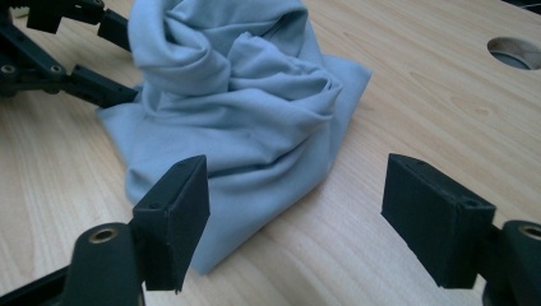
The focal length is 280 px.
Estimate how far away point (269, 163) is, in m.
0.142
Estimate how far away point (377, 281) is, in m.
0.141
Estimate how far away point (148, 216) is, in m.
0.064
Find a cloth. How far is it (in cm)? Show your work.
Position in the image: (246, 100)
Endpoints: (126, 185), (307, 18)
Size in pixels = sqrt((307 - 126)**2 + (185 - 18)**2) = 246 px
Real size ~ 12.8 cm
Distance from the camera = focal length * real size / size in pixels = 280 * 12.8 / 246 = 14.6 cm
